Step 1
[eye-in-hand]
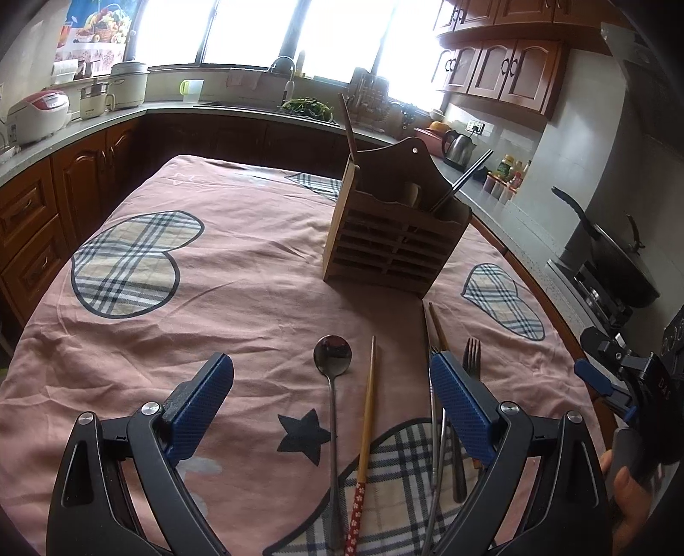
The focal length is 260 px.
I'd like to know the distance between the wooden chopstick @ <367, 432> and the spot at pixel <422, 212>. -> Best guess: 8.5 inches.
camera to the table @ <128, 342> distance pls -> 6.7 inches, roughly.
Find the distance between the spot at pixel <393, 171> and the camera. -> Depth: 11.3 inches.
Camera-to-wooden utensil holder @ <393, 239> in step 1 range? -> Roughly 11.1 inches from the viewpoint.
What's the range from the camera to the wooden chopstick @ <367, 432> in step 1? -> Approximately 7.0 inches.
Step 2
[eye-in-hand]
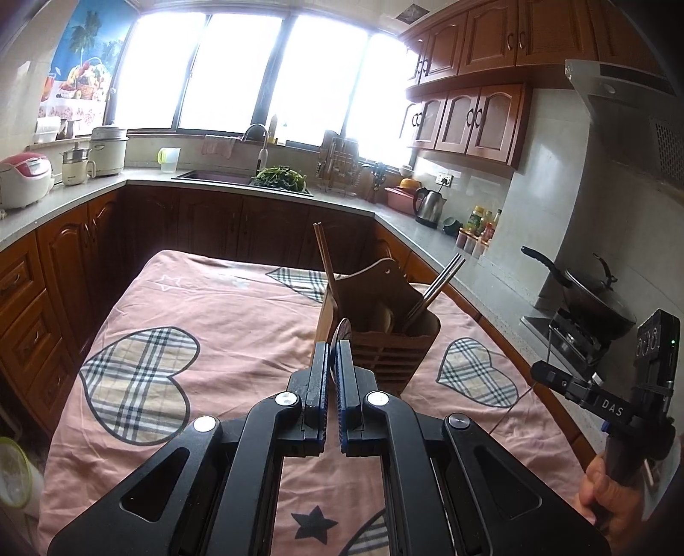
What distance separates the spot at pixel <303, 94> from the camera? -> It's roughly 64.8 inches from the lens.
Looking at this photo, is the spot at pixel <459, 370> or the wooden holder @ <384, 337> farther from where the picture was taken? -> The spot at pixel <459, 370> is the farther one.
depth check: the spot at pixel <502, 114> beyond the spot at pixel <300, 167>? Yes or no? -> No
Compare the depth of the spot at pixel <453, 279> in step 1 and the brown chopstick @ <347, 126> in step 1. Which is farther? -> The spot at pixel <453, 279> in step 1 is further away.
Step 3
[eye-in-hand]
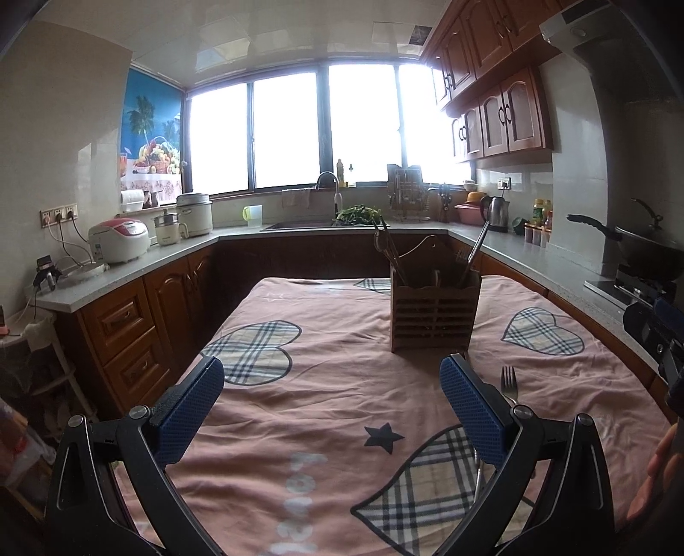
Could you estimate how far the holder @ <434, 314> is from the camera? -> 15.4 inches, roughly.
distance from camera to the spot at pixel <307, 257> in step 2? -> That's 58.2 inches.
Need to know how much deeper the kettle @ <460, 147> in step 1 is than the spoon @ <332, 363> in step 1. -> Roughly 40.8 inches.
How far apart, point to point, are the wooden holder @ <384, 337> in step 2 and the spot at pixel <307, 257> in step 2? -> They're about 47.5 inches apart.
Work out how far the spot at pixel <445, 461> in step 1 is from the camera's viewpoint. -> 6.7 inches.
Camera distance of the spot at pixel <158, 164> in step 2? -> About 57.6 inches.
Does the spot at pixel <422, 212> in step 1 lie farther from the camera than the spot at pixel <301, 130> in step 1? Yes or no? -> No
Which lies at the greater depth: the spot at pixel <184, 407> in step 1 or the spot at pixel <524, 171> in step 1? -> The spot at pixel <524, 171> in step 1 is the farther one.
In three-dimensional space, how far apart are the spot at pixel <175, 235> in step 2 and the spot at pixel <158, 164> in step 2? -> Estimated: 28.7 inches.
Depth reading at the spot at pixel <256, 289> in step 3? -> The depth is 28.8 inches.
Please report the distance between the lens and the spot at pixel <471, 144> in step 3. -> That's 56.4 inches.
